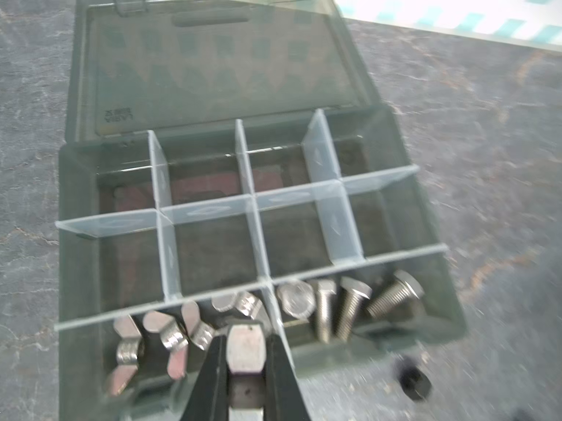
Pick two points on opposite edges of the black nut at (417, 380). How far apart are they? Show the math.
Real size ≈ 2.2 cm
Edge pixels: (405, 393), (424, 374)
Size in the image = √((424 − 405)² + (393 − 374)²) = 27 px
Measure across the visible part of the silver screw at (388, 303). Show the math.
Real size ≈ 4.8 cm
Edge pixels: (374, 318), (414, 278)
Size in the image = √((414 − 374)² + (318 − 278)²) = 57 px
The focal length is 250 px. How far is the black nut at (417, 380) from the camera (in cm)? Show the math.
Depth = focal length × real size ÷ size in the image = 250 × 2.2 ÷ 27 = 20.4 cm
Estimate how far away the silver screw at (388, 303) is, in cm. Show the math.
Depth = focal length × real size ÷ size in the image = 250 × 4.8 ÷ 57 = 21.1 cm
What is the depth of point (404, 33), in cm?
32.3
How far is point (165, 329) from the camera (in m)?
0.200
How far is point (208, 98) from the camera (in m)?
0.272
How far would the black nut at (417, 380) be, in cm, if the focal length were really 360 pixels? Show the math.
Depth = focal length × real size ÷ size in the image = 360 × 2.2 ÷ 27 = 29.3 cm
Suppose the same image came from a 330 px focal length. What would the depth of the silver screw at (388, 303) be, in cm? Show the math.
Depth = focal length × real size ÷ size in the image = 330 × 4.8 ÷ 57 = 27.8 cm
